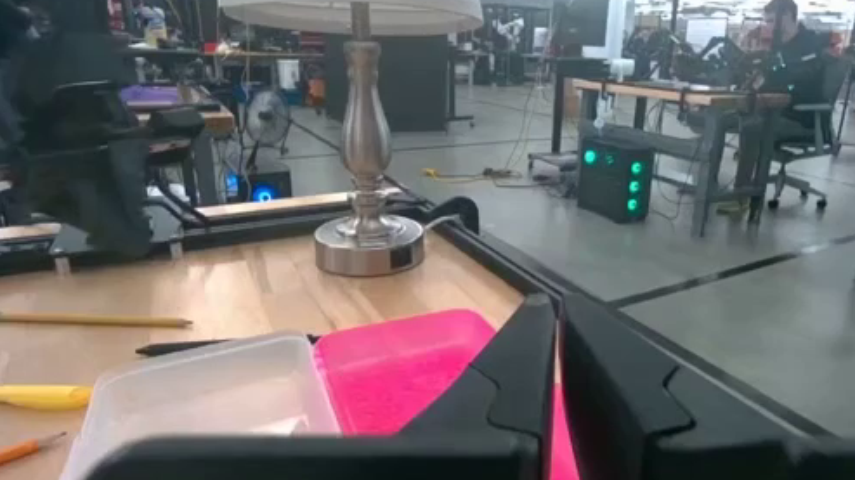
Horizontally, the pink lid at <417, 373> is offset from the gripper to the left.
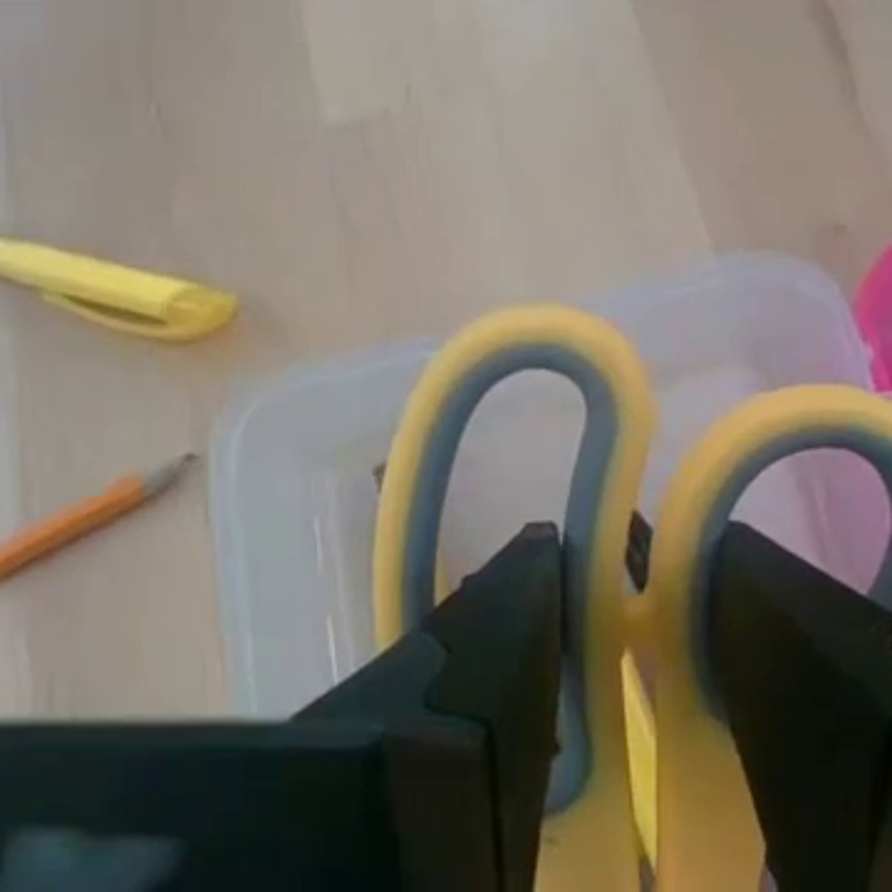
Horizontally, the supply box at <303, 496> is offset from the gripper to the left.
